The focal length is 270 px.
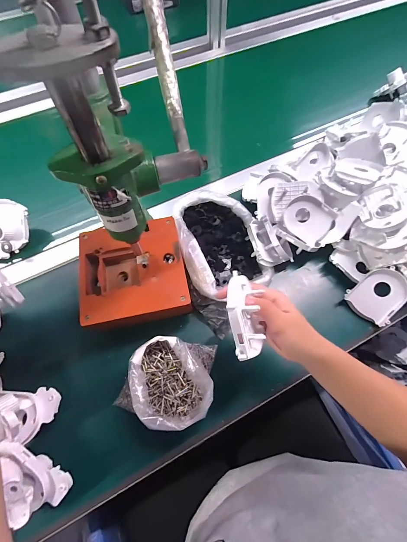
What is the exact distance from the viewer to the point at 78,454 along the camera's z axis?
351 millimetres

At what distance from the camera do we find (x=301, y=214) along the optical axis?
17.22 inches

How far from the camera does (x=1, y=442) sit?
12.35 inches

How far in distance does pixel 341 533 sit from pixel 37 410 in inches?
14.05

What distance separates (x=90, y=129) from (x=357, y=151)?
0.486 metres

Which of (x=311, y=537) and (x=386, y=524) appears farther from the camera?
(x=311, y=537)

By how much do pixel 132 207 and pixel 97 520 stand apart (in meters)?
0.506

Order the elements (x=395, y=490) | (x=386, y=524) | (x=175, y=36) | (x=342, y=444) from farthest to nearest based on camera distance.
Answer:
(x=175, y=36)
(x=342, y=444)
(x=395, y=490)
(x=386, y=524)

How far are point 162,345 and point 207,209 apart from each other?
0.801 ft

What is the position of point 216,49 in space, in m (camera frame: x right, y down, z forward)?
(0.036, -0.623, 0.748)

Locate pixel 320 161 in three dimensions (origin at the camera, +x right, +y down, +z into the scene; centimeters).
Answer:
(22.4, -21.1, 50.8)

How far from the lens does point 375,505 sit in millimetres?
229

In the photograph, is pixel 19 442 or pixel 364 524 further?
pixel 19 442

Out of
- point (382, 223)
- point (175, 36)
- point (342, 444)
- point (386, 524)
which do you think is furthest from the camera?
point (175, 36)

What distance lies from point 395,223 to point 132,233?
1.187 ft

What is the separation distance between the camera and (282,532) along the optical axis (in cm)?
25.9

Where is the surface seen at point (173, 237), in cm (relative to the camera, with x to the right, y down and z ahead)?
(-4.6, -5.2, 41.4)

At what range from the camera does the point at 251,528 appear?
273 millimetres

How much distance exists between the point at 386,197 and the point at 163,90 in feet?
1.177

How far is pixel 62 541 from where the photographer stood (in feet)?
1.600

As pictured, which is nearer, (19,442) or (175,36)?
(19,442)

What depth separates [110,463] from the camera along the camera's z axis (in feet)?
1.172

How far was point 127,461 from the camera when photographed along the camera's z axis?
0.361 m
